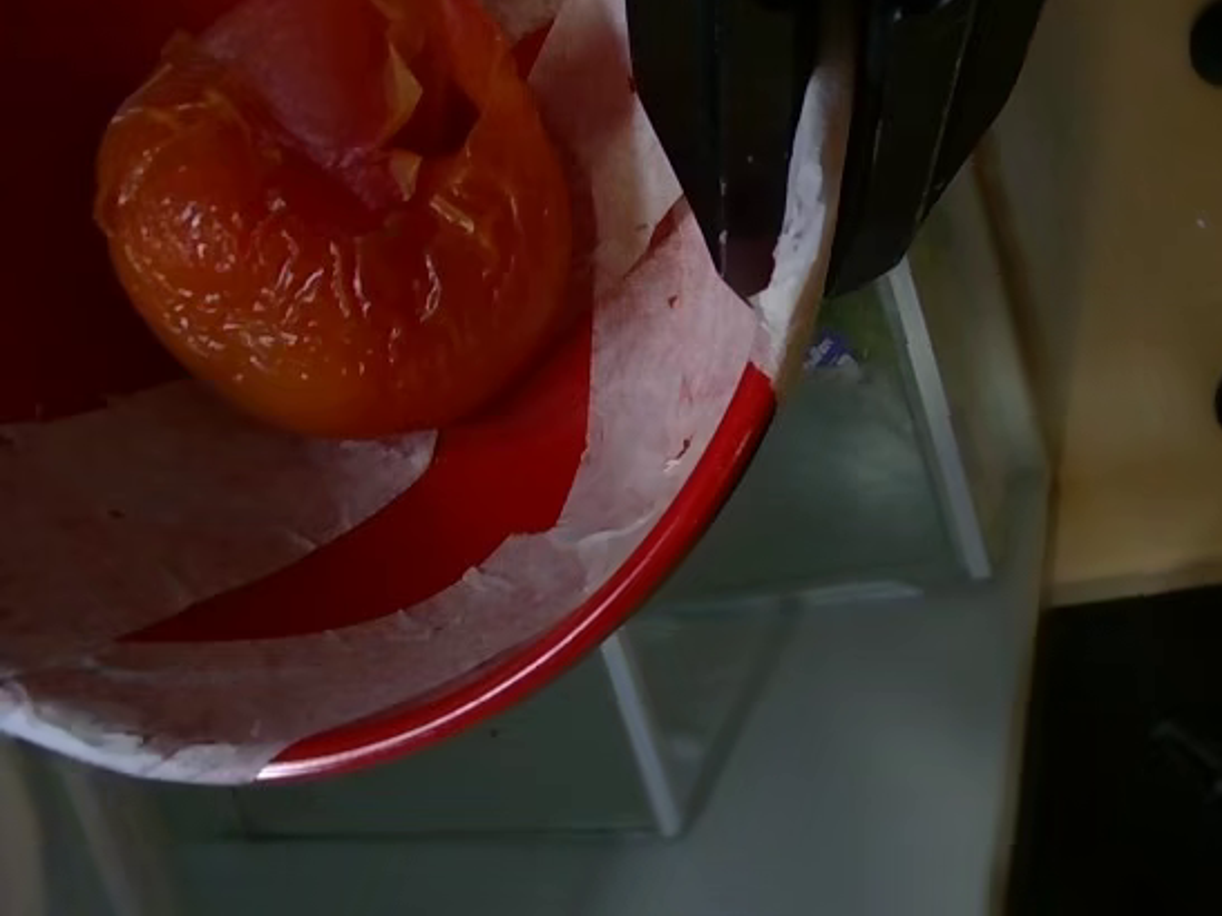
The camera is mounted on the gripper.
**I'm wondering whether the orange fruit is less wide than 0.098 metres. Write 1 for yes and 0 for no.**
1

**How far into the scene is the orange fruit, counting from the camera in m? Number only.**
0.120

